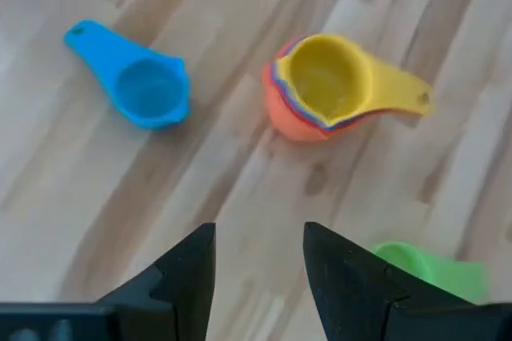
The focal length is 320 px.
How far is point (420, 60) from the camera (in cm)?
34.4
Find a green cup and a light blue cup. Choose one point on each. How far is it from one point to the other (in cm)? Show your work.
Green cup: at (456, 277), depth ≈ 27.8 cm
Light blue cup: at (142, 76), depth ≈ 27.7 cm
Offset across the image ≈ 32.3 cm
Depth offset = 27.8 − 27.7 = 0.1 cm
Distance = √(offset across the image² + depth offset²) = √(32.3² + 0.1²) = 32.3 cm
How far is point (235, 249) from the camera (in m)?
0.283
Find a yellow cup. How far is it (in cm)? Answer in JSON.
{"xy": [339, 85], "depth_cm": 28.5}
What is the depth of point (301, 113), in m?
0.249
